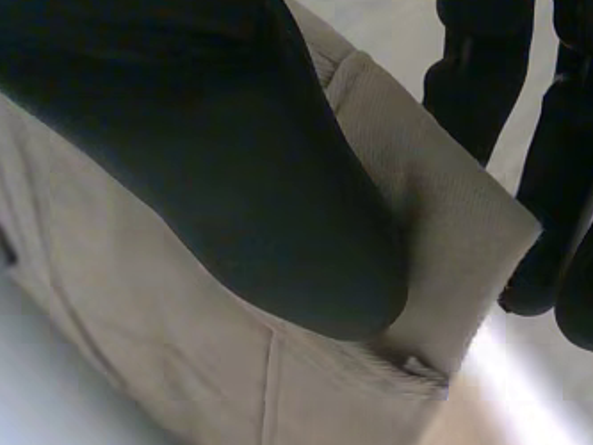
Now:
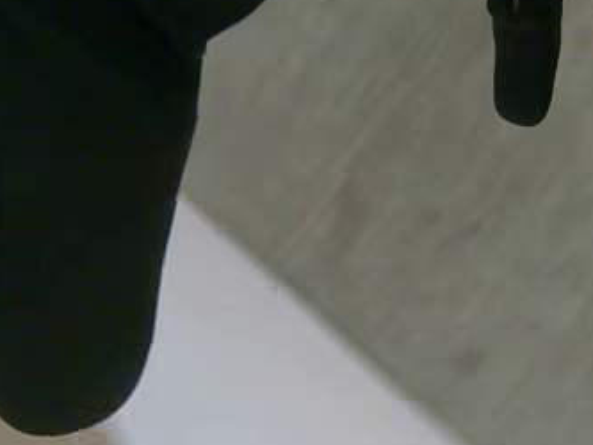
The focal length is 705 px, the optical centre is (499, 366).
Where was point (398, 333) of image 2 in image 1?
[535, 335]
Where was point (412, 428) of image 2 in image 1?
[533, 435]
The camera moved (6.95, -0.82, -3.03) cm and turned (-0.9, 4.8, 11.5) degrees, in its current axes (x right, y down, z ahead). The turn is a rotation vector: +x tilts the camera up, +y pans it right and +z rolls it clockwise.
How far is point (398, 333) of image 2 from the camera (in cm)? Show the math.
Same point in image 1: (535, 335)
Lens distortion: small
Without the rotation = (535, 335) rotated by (0.9, -4.8, -11.5) degrees = (468, 323)
Disparity in x = 468 − 398 = 70 px
Pixels from centre = 468 − 499 = -31 px
Depth = (focal length × move right − pixels from centre × move ahead) ÷ disparity = (705 × 6.95 − (-31) × (-3.03)) ÷ 70 = (4899.75 − 93.93) ÷ 70 = 4805.82 ÷ 70 = 68.7 cm
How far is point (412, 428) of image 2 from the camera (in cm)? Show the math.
Same point in image 1: (533, 435)
Lens distortion: small
Without the rotation = (533, 435) rotated by (0.9, -4.8, -11.5) degrees = (486, 422)
Disparity in x = 486 − 412 = 74 px
Pixels from centre = 486 − 499 = -13 px
Depth = (focal length × move right − pixels from centre × move ahead) ÷ disparity = (705 × 6.95 − (-13) × (-3.03)) ÷ 74 = (4899.75 − 39.39) ÷ 74 = 4860.36 ÷ 74 = 65.7 cm
